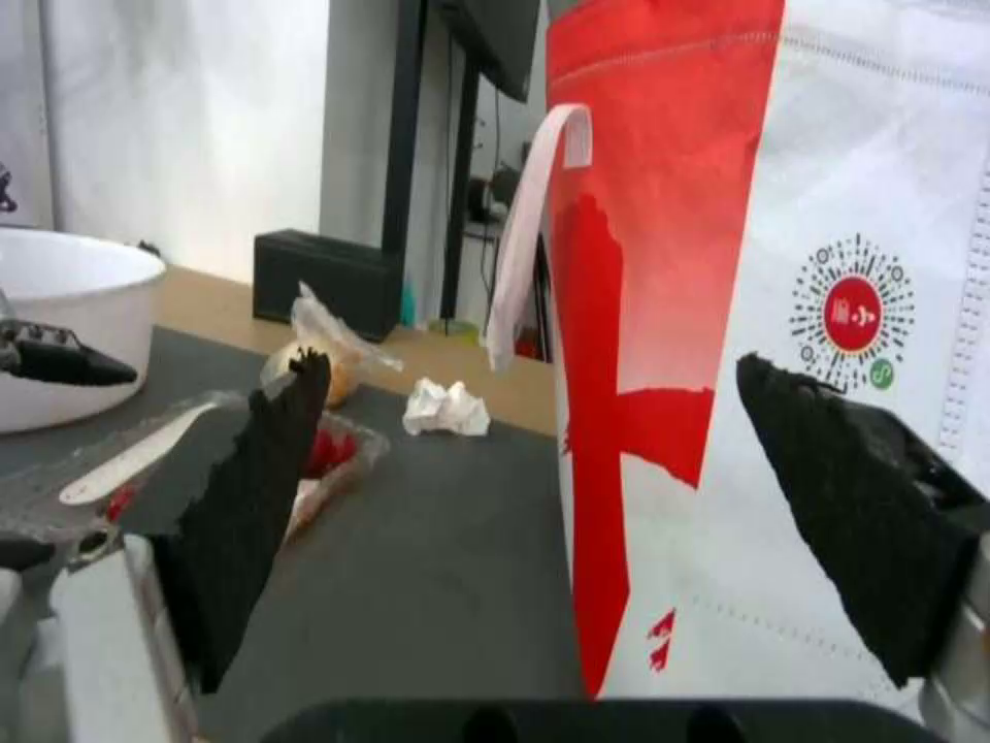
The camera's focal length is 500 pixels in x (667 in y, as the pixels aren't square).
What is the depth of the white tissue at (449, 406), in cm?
57.1
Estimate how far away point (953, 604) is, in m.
0.075
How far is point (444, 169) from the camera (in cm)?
140.9
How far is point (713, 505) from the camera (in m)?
0.211
